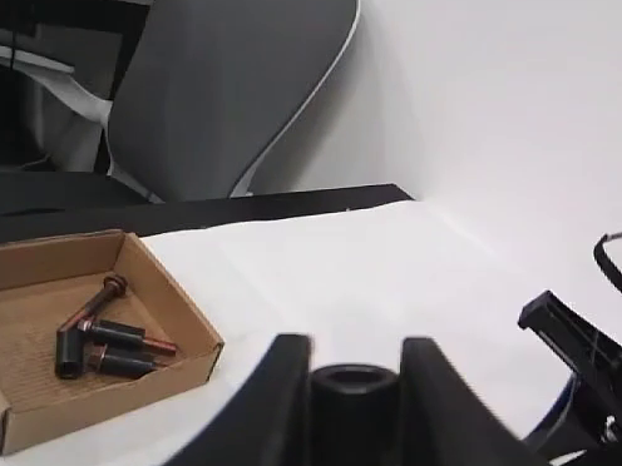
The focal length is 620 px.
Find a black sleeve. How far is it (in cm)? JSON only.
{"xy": [354, 442], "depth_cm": 10.3}
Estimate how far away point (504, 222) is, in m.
0.850
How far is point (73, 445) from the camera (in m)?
0.397
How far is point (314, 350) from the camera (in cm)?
55.4
